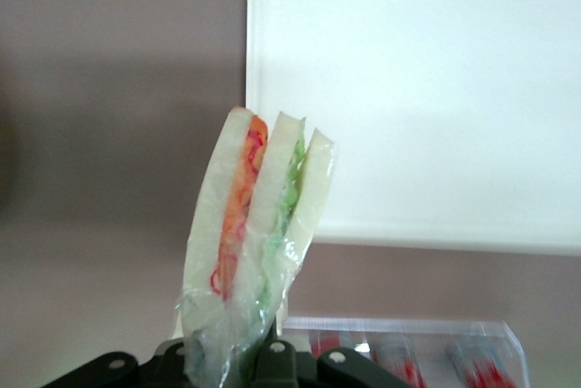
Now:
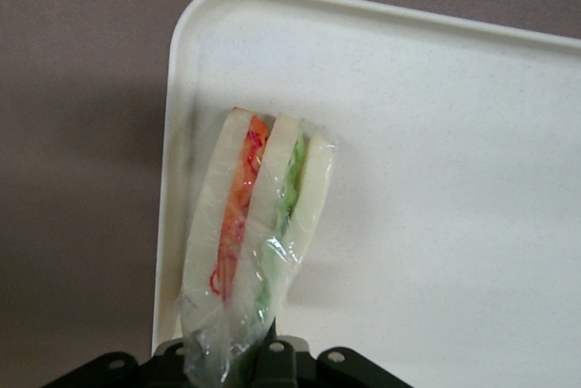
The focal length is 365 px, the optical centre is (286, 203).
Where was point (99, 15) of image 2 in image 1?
out of view
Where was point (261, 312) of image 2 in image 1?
moved
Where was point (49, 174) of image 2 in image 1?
[166, 55]
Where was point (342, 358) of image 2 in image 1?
on the gripper
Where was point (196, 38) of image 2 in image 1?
out of view
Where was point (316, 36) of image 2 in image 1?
out of view
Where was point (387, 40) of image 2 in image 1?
out of view
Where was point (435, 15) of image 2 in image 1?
out of view
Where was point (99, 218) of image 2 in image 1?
[201, 84]
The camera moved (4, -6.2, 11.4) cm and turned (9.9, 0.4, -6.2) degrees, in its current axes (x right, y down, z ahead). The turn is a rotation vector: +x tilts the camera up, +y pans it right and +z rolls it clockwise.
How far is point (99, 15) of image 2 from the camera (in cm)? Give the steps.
In image 1: out of view, so can't triangulate
Depth by eye ≈ 17.3 cm
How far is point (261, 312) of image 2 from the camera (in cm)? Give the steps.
In image 1: it moved, so can't triangulate
Depth by eye ≈ 11.5 cm
